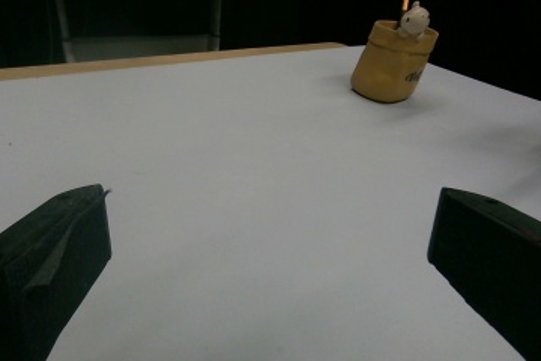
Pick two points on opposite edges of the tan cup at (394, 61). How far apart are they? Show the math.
Physical size ≈ 7.0 cm
Opposite edges: (365, 48), (421, 73)
Size in the image = sqrt((421 - 365)^2 + (73 - 48)^2) = 61 px
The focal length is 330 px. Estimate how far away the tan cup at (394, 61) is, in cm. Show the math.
Depth = focal length * physical size / size in the image = 330 * 7.0 / 61 = 37.9 cm
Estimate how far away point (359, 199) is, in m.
0.233
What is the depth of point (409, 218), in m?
0.222
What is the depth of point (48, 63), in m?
1.469
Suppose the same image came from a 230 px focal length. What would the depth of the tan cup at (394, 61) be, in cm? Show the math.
Depth = focal length * physical size / size in the image = 230 * 7.0 / 61 = 26.4 cm
